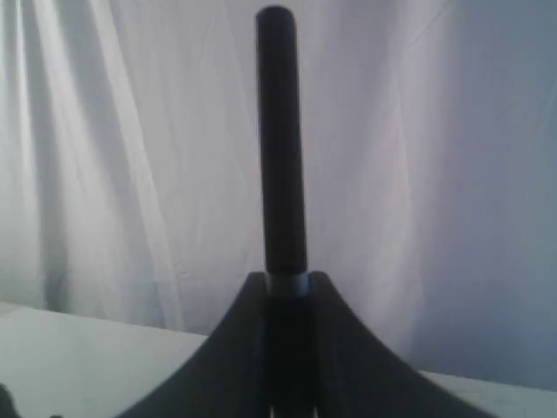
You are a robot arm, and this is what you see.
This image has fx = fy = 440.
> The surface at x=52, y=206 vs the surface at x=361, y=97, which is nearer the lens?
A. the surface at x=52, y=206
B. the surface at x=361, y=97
B.
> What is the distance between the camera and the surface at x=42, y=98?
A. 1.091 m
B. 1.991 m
A.
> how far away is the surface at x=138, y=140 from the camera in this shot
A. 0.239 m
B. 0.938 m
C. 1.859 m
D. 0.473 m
B.
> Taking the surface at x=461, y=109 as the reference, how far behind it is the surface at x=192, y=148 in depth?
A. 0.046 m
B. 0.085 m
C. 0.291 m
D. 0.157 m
C.
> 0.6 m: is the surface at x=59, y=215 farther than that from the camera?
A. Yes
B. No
A.
